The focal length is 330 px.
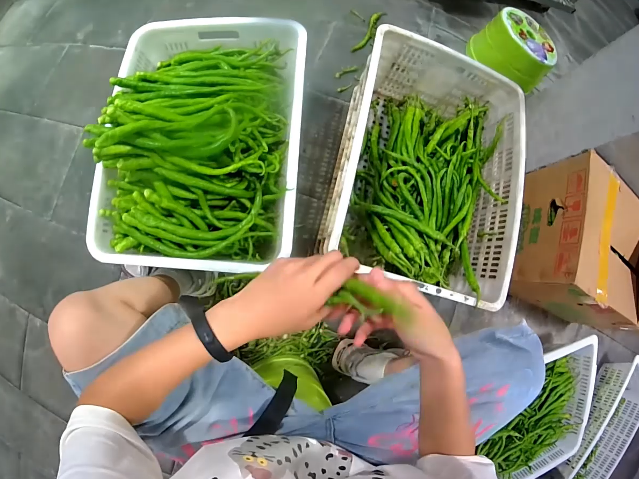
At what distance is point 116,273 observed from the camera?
0.769m

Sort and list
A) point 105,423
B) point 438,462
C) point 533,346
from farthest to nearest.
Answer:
point 533,346
point 438,462
point 105,423

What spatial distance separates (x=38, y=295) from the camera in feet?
2.424

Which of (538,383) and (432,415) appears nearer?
(432,415)

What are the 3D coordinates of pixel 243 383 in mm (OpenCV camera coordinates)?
(-114, 220, 462)

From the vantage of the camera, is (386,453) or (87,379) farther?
(386,453)

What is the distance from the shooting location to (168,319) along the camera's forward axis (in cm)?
41.6

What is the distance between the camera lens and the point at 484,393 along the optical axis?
444 mm

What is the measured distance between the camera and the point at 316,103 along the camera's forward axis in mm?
869

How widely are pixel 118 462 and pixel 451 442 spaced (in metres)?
0.366

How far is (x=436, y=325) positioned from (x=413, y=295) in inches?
1.58

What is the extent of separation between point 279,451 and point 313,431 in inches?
5.35

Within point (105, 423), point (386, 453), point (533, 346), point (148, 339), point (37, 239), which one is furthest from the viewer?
point (37, 239)

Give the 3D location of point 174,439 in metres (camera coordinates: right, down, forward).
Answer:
(-0.185, 0.261, 0.343)

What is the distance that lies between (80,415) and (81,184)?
0.776 metres

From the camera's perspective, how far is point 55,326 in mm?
301

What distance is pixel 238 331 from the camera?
12.29 inches

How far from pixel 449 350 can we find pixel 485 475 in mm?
171

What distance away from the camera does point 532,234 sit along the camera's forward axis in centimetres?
68.1

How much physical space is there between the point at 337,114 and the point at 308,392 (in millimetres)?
714

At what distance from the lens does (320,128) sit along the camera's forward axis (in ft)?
2.830

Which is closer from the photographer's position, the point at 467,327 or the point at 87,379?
the point at 87,379

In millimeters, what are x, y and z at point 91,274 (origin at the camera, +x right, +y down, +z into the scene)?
(-628, 88, 750)
